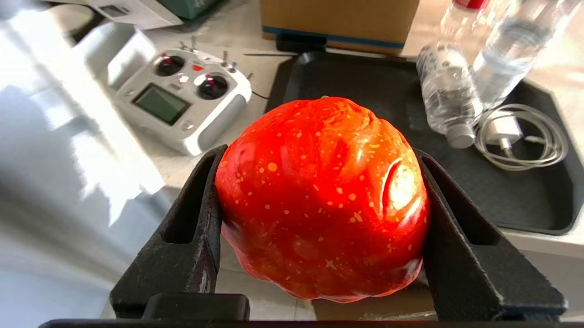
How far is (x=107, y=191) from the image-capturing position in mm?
200

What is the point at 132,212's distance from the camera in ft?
0.74

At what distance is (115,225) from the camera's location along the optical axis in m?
0.21

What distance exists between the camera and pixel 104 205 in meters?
0.20

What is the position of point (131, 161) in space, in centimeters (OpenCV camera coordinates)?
(-11.6, -0.3, 21.1)

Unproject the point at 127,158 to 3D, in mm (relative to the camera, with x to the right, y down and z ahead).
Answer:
(-117, -5, 207)

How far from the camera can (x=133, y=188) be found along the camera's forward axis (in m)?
0.22

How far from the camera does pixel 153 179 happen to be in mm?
239

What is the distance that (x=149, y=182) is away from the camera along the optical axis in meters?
0.23

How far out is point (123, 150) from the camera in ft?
0.67

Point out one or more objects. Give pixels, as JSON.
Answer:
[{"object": "black tray", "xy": [515, 201]}, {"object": "coiled charger cable", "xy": [523, 136]}, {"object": "grey remote controller", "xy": [182, 103]}]
